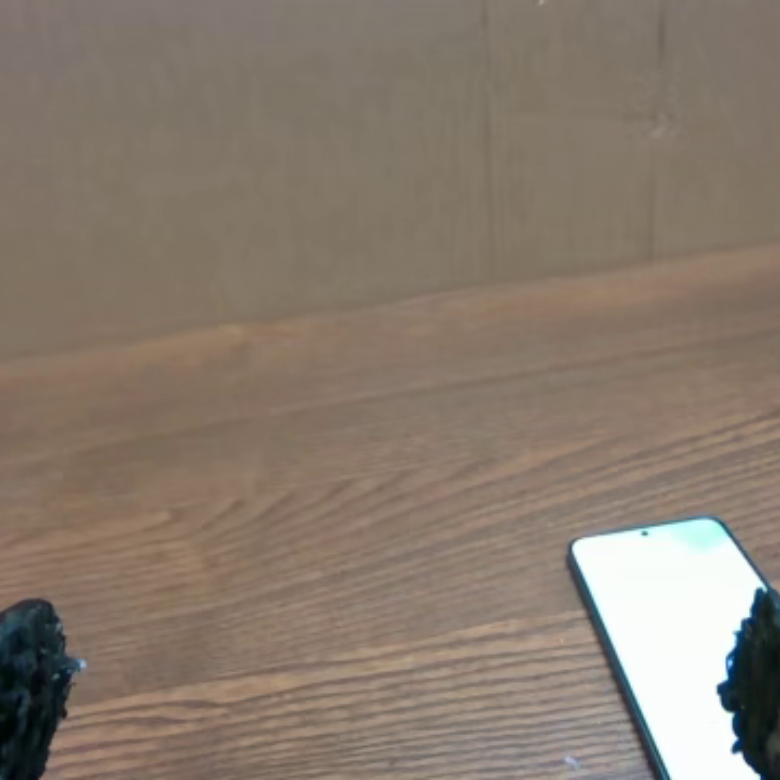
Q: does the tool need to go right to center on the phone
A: yes
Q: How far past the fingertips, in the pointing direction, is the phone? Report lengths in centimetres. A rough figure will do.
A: ~17 centimetres
